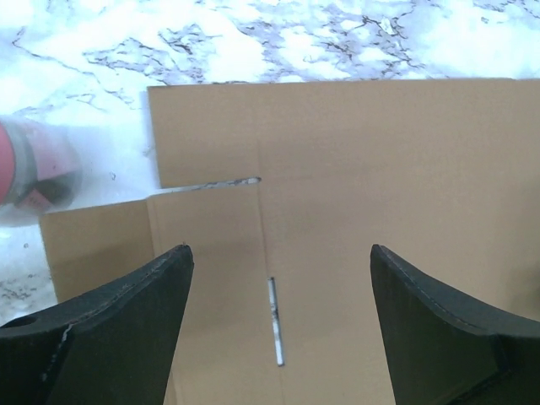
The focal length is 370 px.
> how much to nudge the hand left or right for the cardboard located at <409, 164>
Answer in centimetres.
right by 8.9 cm
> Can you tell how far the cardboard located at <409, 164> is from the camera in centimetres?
~26.5 cm
